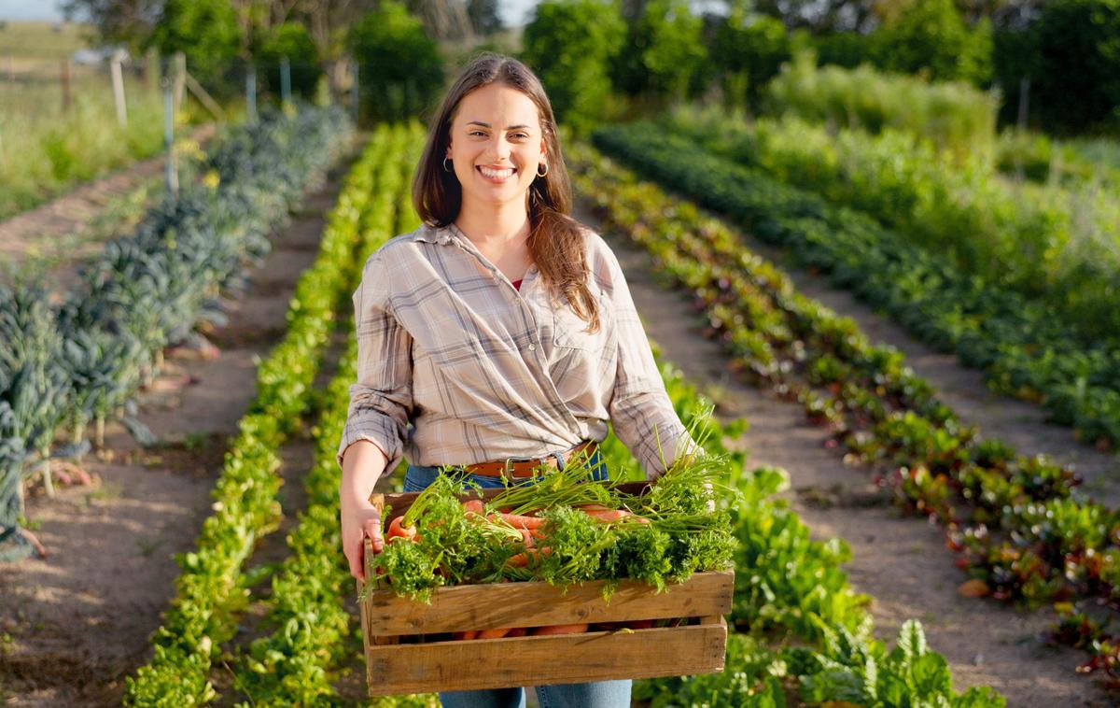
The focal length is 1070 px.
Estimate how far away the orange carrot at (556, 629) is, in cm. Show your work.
Endpoints: (531, 631), (587, 629)
True size ≈ 9.1 cm
Size in the image = √((587 - 531)² + (631 - 629)²) = 56 px
Depth = focal length × true size / size in the image = 1070 × 9.1 / 56 = 173.9 cm
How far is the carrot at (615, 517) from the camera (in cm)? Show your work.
Endpoints: (589, 516), (645, 518)
True size ≈ 9.5 cm
Size in the image = √((645 - 589)² + (518 - 516)²) = 56 px
Depth = focal length × true size / size in the image = 1070 × 9.5 / 56 = 181.5 cm
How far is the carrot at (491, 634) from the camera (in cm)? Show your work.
Endpoints: (476, 635), (509, 632)
True size ≈ 5.2 cm
Size in the image = √((509 - 476)² + (635 - 632)²) = 33 px
Depth = focal length × true size / size in the image = 1070 × 5.2 / 33 = 168.6 cm
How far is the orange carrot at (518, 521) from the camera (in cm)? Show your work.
Endpoints: (497, 518), (544, 523)
True size ≈ 7.8 cm
Size in the image = √((544 - 497)² + (523 - 518)²) = 47 px
Depth = focal length × true size / size in the image = 1070 × 7.8 / 47 = 177.6 cm
